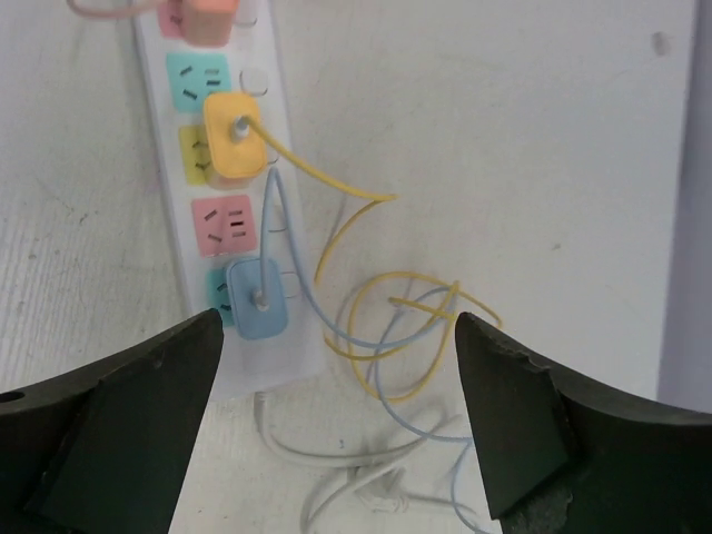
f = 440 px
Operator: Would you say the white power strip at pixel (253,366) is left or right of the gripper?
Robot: left
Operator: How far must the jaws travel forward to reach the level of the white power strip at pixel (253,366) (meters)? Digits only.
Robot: 0.041
